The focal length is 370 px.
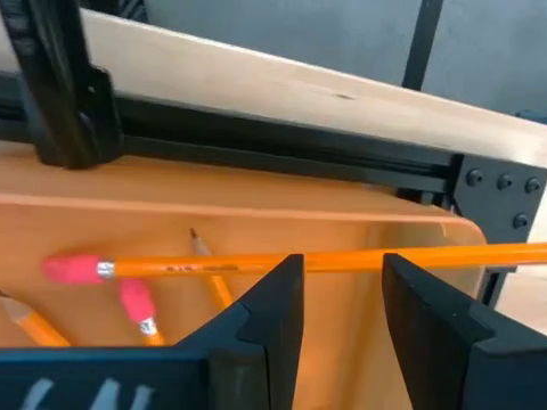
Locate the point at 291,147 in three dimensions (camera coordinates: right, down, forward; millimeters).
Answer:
(8, -24, 153)

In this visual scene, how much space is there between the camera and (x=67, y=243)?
0.156 meters

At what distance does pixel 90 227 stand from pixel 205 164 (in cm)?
5.3

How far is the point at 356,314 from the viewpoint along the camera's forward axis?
0.204 metres

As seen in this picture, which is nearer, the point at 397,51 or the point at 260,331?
the point at 260,331

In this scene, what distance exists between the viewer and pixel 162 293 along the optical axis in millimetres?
172

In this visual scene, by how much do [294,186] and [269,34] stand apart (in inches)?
35.13

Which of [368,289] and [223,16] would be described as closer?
[368,289]

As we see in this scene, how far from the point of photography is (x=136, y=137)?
0.134 meters

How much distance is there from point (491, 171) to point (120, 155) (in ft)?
0.538

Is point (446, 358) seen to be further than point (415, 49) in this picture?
No

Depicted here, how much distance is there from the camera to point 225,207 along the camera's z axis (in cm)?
10.6

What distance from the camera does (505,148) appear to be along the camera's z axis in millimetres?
198

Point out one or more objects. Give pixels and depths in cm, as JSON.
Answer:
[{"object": "pencil", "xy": [318, 262], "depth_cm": 12.9}]

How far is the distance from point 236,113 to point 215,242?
0.197 ft

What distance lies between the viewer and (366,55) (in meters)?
1.015

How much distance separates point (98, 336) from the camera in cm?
17.1

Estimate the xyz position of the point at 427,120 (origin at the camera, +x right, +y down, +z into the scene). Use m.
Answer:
(0.078, -0.043, 0.180)
